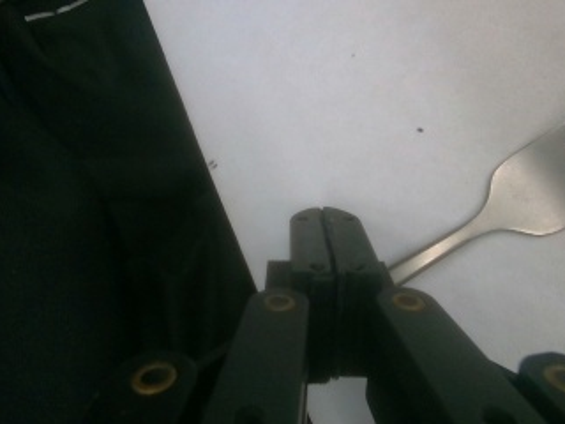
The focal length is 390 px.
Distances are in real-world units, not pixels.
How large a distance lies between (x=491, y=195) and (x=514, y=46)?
0.044 meters

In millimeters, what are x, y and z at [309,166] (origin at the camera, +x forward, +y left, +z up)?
(118, -8, 14)

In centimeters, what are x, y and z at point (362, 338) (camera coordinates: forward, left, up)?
(7.6, -1.6, -2.5)

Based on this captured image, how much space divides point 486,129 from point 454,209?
25 mm

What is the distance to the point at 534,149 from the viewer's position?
103 millimetres

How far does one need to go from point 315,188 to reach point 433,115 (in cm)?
4.1

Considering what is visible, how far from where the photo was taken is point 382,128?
115mm

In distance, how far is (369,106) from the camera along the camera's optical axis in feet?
0.382

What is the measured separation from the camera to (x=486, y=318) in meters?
0.101

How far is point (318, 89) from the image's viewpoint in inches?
4.77

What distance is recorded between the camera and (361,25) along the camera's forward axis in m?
0.121

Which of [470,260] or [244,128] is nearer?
[470,260]

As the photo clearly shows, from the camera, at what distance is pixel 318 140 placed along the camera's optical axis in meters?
0.119

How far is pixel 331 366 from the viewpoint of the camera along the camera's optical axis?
0.078 metres

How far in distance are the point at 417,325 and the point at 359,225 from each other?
0.043m

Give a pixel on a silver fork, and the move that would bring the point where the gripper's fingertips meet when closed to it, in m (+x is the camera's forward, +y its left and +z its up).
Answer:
(534, 188), offset (-0.010, -0.058, 0.013)

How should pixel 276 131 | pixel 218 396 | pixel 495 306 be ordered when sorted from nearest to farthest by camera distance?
pixel 218 396
pixel 495 306
pixel 276 131
